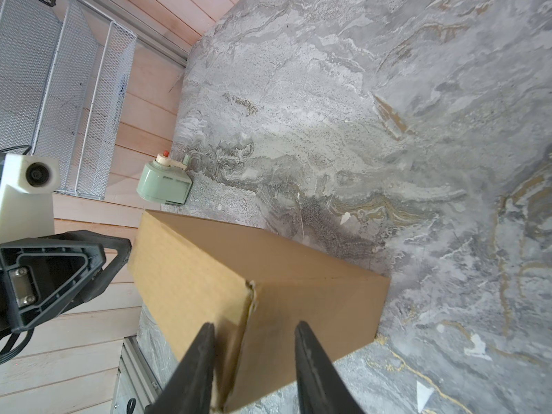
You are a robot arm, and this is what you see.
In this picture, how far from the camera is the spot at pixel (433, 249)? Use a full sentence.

From the lens, the spot at pixel (433, 249) is about 18.4 cm away.

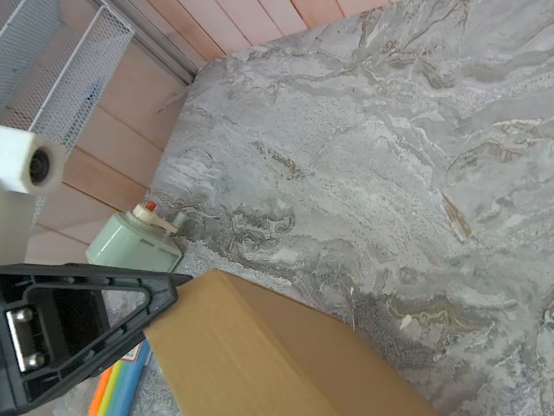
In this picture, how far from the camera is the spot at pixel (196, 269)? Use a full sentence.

From the lens, the spot at pixel (196, 269) is about 51.9 cm away.

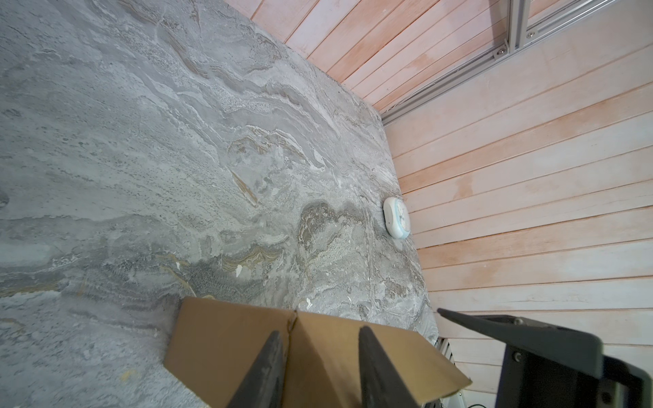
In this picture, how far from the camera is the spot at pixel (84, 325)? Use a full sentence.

From the lens, the spot at pixel (84, 325) is about 16.1 cm away.

